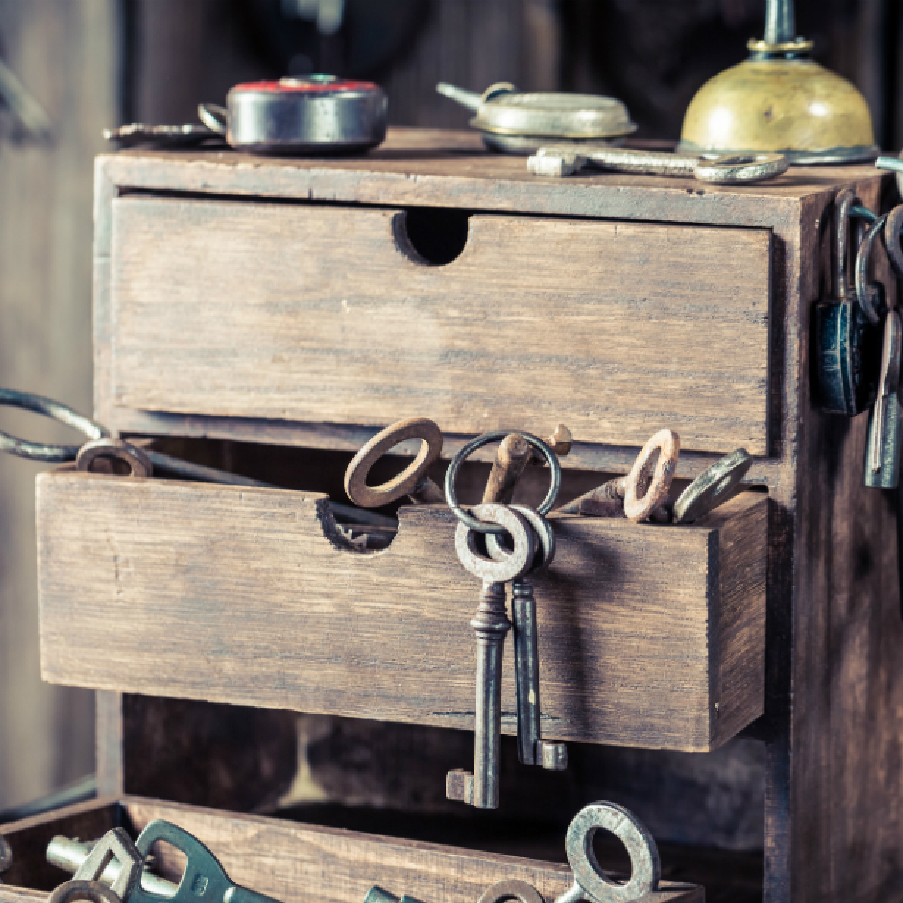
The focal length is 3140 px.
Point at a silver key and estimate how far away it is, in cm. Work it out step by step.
Position in the image: (491, 645)
Edge pixels: (476, 803), (502, 504)
Apparent size = √((502 - 476)² + (803 - 504)²) = 300 px
Real size ≈ 8.1 cm
Depth = focal length × real size / apparent size = 3140 × 8.1 / 300 = 84.8 cm
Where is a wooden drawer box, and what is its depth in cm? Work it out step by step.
Position in the image: (395, 613)
Edge pixels: (43, 583), (759, 642)
Apparent size = √((759 - 43)² + (642 - 583)²) = 718 px
Real size ≈ 20.1 cm
Depth = focal length × real size / apparent size = 3140 × 20.1 / 718 = 87.9 cm
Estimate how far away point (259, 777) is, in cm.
106.1
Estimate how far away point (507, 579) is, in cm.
84.0
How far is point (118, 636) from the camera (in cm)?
91.0
